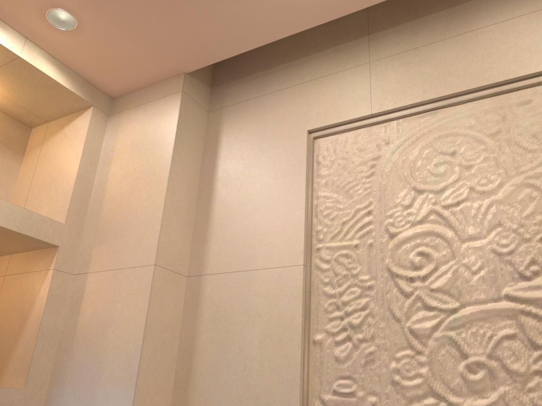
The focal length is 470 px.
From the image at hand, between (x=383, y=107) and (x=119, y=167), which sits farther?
(x=119, y=167)

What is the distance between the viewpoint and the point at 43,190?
5.73 ft

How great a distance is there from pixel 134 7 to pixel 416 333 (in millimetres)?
1229

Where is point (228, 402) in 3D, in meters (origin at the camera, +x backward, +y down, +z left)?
(-1.29, 0.55, 0.12)

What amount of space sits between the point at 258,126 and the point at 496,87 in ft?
2.45

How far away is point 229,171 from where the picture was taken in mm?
1616

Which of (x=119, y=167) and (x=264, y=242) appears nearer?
(x=264, y=242)

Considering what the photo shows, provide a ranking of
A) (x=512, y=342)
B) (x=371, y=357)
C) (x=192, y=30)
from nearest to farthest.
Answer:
(x=512, y=342)
(x=371, y=357)
(x=192, y=30)

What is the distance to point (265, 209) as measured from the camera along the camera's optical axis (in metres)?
1.47

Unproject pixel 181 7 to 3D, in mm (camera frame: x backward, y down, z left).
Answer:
(-1421, -592, 270)

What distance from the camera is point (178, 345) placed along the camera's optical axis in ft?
4.75

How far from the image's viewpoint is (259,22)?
4.79ft

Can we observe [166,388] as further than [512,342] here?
Yes

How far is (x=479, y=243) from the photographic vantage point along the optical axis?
1.14 meters

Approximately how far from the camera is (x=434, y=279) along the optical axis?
3.81ft

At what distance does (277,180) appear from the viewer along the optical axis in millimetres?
1494

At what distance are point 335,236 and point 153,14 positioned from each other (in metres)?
0.88

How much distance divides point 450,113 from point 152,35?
96 cm

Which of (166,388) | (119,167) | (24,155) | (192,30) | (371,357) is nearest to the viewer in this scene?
(371,357)

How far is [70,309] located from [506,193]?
4.42 ft

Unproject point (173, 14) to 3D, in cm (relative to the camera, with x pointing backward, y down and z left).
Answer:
(-145, -58, 30)

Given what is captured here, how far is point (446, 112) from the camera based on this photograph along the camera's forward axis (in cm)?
131

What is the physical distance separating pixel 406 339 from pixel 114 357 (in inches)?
32.4
